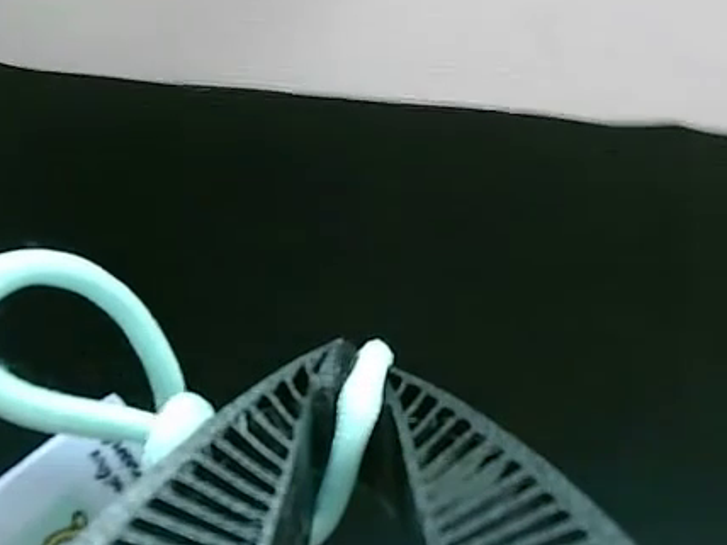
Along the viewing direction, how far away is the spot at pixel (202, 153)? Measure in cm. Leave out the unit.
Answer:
44.1
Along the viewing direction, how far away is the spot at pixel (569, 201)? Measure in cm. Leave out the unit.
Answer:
41.3
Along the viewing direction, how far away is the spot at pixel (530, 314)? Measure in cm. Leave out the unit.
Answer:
38.9
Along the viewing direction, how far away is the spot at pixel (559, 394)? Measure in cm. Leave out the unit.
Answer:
37.2
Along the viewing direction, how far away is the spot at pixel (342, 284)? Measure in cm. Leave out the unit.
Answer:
40.0
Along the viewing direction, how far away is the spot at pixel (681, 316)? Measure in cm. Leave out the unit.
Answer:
38.6
